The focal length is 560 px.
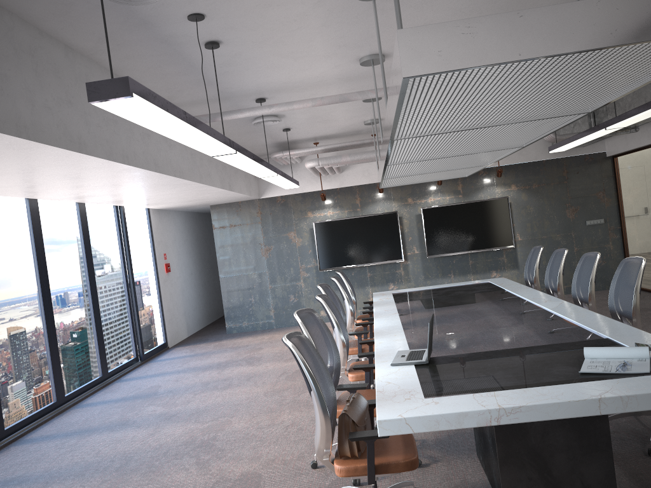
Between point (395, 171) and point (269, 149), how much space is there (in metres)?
4.27

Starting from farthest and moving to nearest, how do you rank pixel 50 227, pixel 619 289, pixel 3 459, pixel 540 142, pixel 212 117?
pixel 540 142 → pixel 50 227 → pixel 212 117 → pixel 3 459 → pixel 619 289

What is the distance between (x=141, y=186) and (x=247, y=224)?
4380mm

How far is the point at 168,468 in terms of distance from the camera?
14.9 ft

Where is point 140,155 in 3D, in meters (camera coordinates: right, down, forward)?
(-1.74, -0.84, 5.31)

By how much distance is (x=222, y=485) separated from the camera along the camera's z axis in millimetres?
4095

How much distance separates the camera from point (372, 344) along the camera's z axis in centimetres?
538

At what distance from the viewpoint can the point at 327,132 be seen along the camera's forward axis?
30.3 ft

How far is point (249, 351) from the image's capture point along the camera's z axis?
29.4 ft

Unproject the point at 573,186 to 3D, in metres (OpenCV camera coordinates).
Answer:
(4.58, -1.06, 10.43)

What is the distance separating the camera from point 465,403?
2.92 m

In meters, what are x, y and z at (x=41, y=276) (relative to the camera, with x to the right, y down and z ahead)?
(-3.42, 0.39, 6.78)

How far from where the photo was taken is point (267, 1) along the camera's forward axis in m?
3.88

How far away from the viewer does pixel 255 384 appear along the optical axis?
6.88 m

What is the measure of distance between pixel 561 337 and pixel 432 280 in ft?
21.6

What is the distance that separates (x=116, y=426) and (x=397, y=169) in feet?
13.3

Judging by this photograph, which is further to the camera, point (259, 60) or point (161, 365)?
point (161, 365)

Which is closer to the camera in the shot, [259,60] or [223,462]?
[223,462]

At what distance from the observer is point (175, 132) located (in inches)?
136

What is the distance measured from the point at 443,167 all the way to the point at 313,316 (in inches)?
126

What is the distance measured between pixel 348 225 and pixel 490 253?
107 inches

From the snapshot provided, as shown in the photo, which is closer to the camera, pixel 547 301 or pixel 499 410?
pixel 499 410

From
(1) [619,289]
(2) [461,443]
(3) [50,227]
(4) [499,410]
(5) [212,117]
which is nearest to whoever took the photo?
(4) [499,410]
